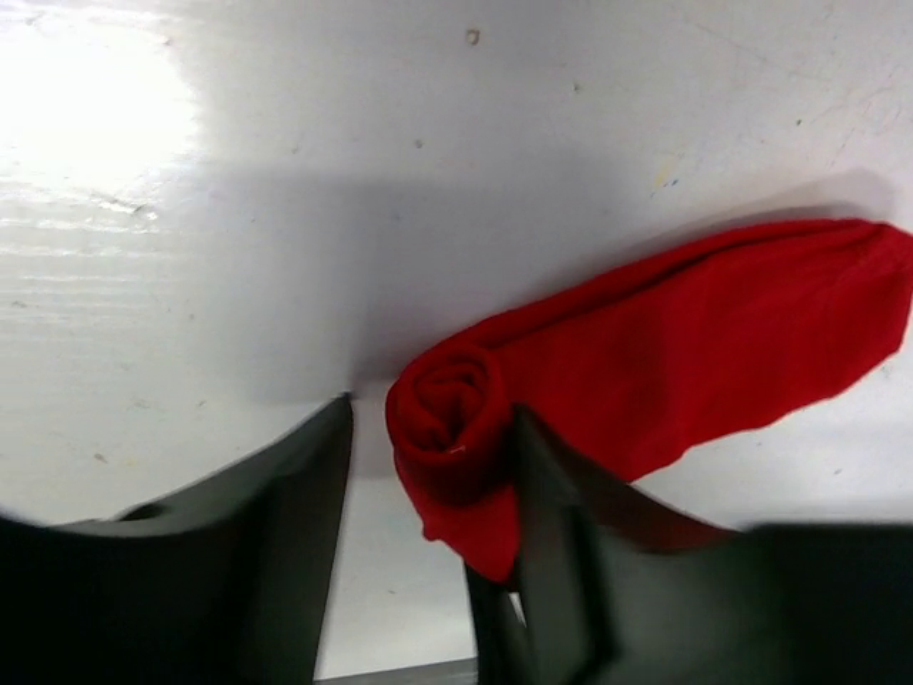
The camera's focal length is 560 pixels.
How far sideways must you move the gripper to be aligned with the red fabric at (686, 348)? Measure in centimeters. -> 7.2 centimeters to the right, approximately.
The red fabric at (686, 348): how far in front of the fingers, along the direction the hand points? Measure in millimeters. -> 20 millimeters.
